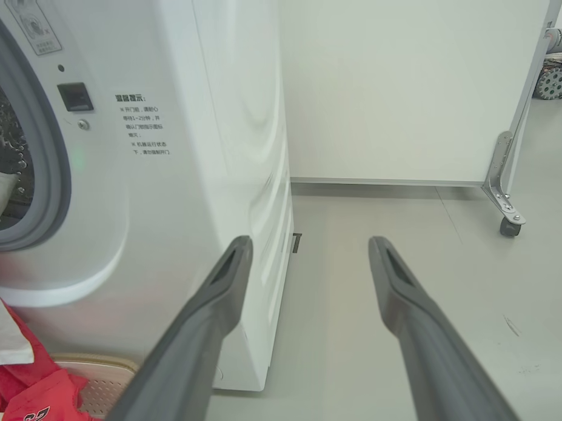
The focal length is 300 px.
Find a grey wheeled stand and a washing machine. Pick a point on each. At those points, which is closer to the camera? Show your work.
Grey wheeled stand: at (513, 222), depth: about 74.2 cm
Washing machine: at (108, 97), depth: about 20.8 cm
Comparison: 20.8 < 74.2
Closer to the camera: washing machine
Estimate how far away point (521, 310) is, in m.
0.60
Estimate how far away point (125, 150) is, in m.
0.23
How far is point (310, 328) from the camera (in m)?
0.59
